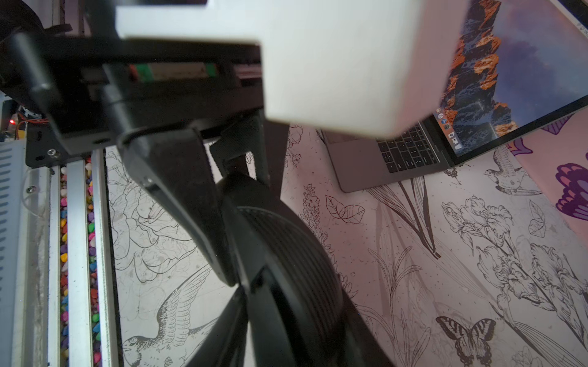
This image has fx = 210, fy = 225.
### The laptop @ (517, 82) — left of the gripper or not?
No.

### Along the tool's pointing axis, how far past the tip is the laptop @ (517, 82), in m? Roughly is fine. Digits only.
0.27

